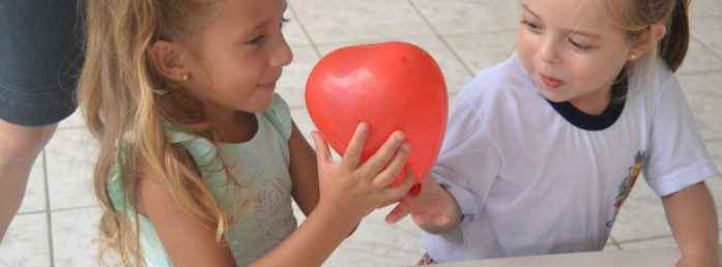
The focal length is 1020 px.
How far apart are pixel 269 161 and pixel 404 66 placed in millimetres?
320

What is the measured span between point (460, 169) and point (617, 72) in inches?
8.8

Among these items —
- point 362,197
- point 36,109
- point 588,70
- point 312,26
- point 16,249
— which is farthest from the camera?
point 312,26

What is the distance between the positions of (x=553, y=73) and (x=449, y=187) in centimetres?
20

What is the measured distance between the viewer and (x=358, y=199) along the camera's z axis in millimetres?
975

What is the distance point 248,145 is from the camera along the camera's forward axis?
1150 millimetres

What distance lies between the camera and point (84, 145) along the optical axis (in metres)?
2.54

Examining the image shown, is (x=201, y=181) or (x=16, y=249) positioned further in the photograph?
(x=16, y=249)

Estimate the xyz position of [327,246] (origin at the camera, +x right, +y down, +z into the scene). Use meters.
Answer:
(-0.03, 0.11, 1.02)

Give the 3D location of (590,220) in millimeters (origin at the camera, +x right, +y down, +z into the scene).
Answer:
(297, 113, 1307)

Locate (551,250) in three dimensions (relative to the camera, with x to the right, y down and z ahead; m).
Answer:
(0.25, 0.15, 1.33)

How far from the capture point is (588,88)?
1.19m

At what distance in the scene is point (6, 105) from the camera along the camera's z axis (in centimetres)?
150

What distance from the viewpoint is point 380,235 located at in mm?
2291

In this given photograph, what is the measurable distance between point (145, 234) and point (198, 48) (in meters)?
0.22

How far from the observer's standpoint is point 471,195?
1256 mm

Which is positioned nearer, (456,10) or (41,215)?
(41,215)

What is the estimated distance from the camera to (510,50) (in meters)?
3.18

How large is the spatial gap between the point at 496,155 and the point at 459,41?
78.8 inches

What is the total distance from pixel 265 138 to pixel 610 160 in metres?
0.43

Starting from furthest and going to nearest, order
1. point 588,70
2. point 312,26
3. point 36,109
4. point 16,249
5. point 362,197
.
point 312,26
point 16,249
point 36,109
point 588,70
point 362,197

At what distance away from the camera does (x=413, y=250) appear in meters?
2.24

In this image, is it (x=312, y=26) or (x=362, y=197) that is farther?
(x=312, y=26)
